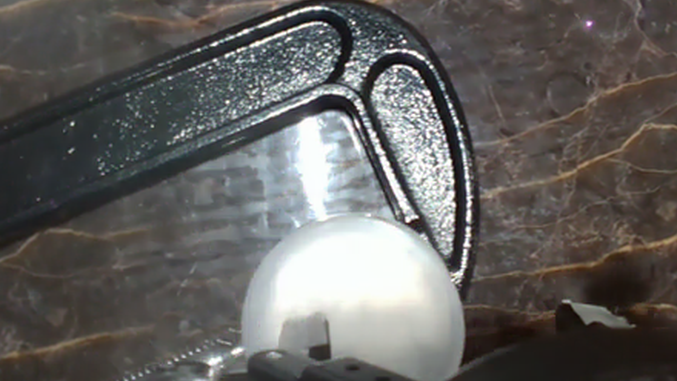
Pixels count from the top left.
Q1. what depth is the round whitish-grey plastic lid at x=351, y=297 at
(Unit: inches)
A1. It's about 8 inches away.

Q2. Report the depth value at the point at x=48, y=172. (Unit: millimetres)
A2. 283 millimetres.

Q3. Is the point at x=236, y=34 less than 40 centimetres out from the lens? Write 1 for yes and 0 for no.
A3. 1

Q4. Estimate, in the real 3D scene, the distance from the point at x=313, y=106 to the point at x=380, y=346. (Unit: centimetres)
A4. Roughly 12 centimetres.

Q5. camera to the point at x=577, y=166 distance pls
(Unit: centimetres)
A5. 30 centimetres from the camera.

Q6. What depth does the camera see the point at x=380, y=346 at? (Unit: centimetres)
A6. Somewhere near 20 centimetres.

